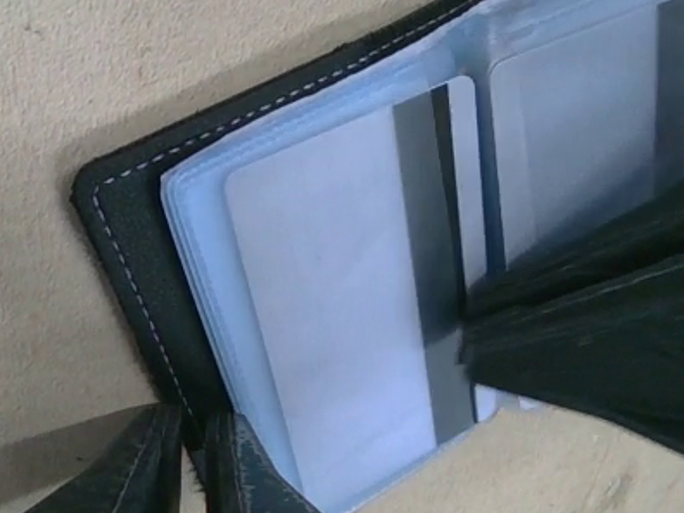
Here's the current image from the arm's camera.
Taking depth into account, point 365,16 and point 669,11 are 2.2 inches apart.
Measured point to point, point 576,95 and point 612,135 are 0.5 inches apart.
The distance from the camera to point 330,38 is 5.6 inches.
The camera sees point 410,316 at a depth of 6.3 inches.
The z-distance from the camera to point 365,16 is 5.7 inches.
